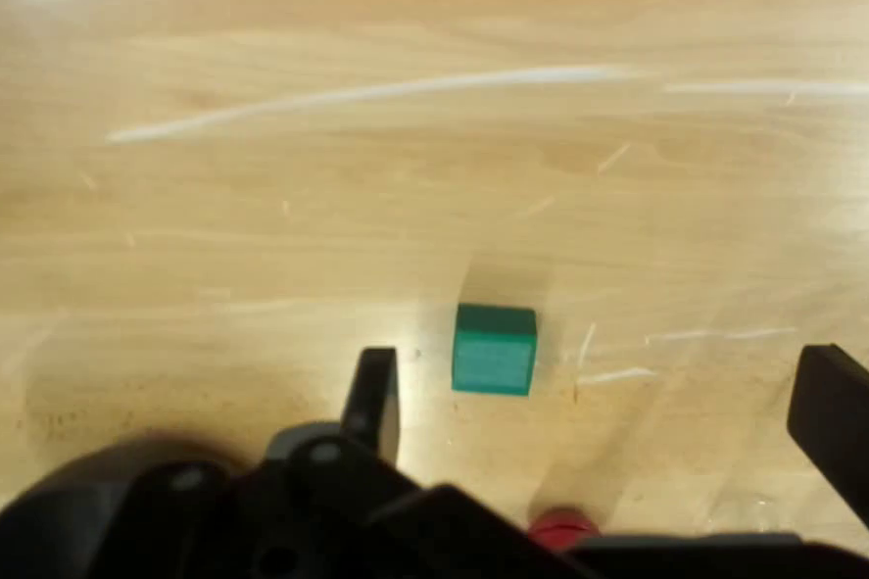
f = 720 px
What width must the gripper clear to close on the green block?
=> 3.9 cm
